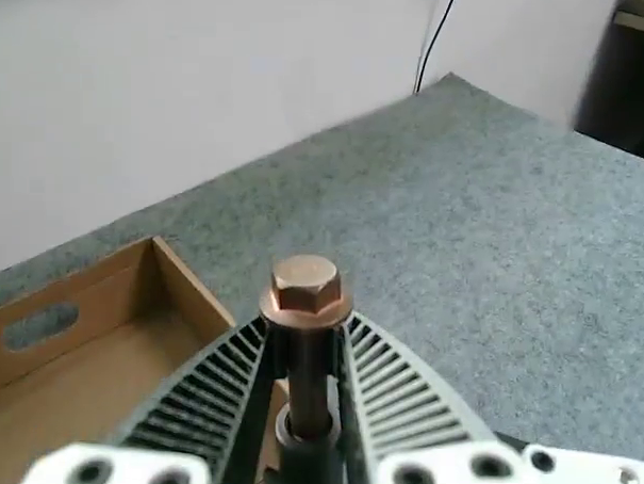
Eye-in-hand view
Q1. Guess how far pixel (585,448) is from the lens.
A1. Depth: 29.5 centimeters.

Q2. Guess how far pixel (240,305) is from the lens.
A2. Depth: 38.6 centimeters.

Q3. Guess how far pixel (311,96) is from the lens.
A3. Depth: 55.2 centimeters.

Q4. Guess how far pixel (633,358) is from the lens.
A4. Depth: 34.3 centimeters.

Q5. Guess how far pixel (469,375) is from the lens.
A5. Depth: 33.3 centimeters.

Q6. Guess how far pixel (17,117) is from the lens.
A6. Depth: 36.0 centimeters.

